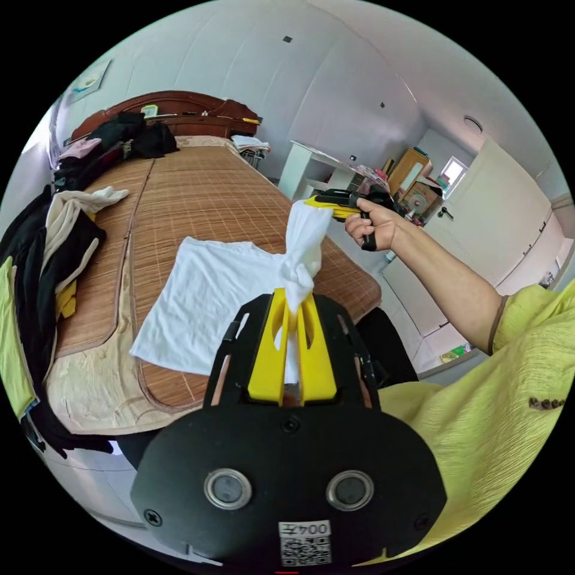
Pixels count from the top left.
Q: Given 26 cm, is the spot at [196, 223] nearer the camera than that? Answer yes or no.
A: no
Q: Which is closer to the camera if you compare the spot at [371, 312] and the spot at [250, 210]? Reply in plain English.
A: The spot at [371, 312].
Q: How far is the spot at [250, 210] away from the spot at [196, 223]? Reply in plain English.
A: ~22.9 cm
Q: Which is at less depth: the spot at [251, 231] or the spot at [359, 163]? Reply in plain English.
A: The spot at [251, 231], it seems.
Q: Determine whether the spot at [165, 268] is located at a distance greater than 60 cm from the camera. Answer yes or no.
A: no
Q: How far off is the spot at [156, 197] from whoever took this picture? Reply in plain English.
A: The camera is 49.1 cm from the spot at [156, 197].
